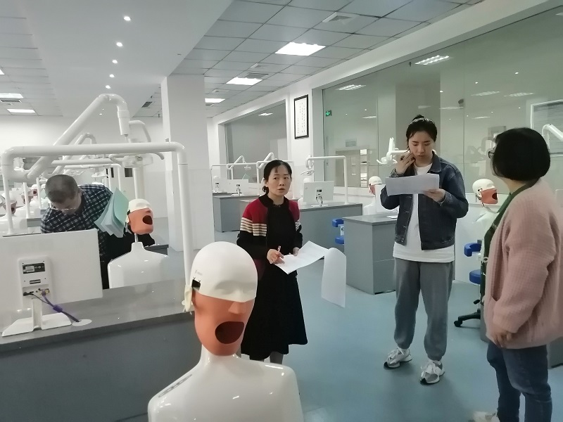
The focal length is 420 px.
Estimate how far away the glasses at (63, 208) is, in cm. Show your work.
Edges: (49, 206), (78, 207)
Actual size: about 16.7 cm
Apparent size = sqrt((78 - 49)^2 + (207 - 206)^2) = 29 px
Distance from the camera = focal length * actual size / apparent size = 420 * 16.7 / 29 = 241.9 cm
